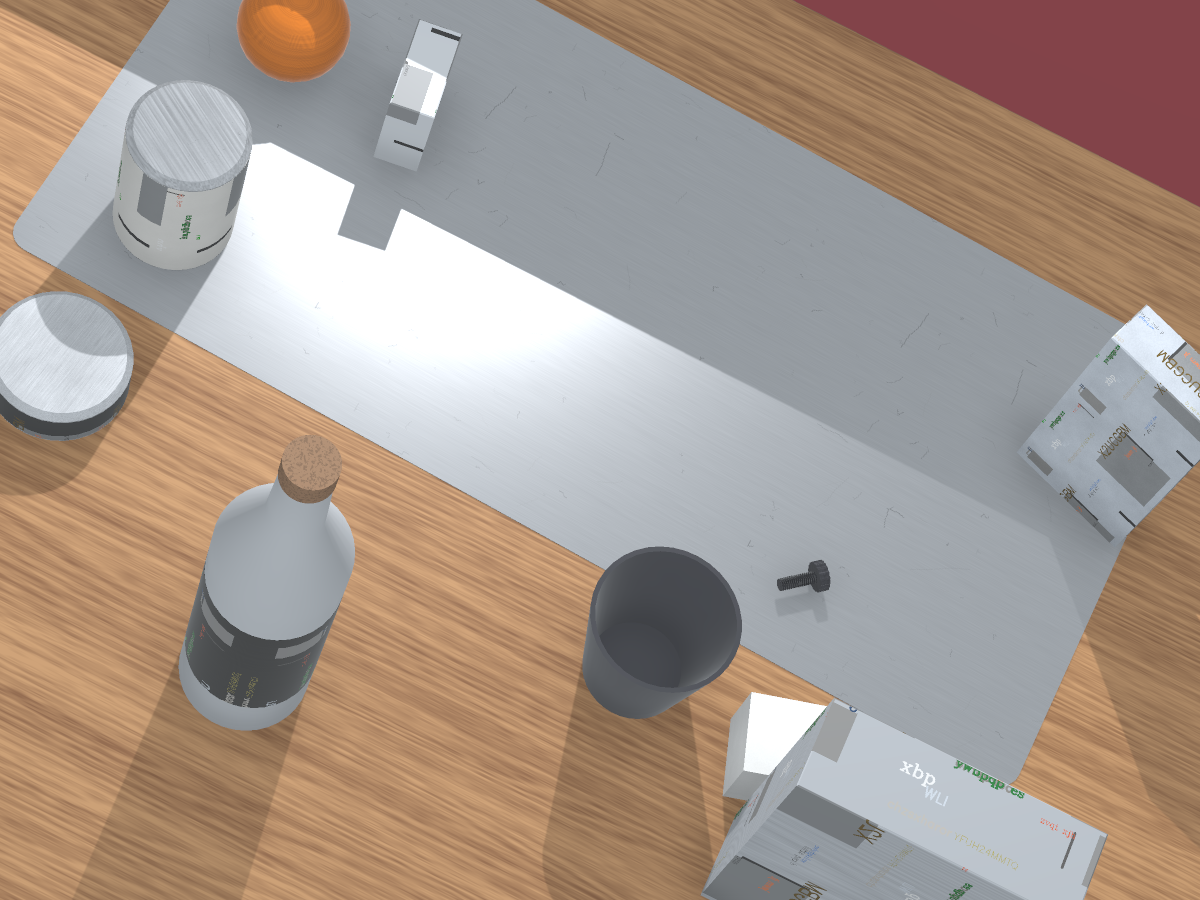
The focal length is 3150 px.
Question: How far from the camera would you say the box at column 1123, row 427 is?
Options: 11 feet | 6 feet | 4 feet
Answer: 6 feet

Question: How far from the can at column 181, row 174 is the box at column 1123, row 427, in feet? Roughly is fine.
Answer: 2 feet

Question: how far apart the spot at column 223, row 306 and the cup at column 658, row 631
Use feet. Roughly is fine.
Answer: 1 foot

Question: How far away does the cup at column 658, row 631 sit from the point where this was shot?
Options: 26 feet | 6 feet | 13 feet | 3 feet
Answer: 6 feet

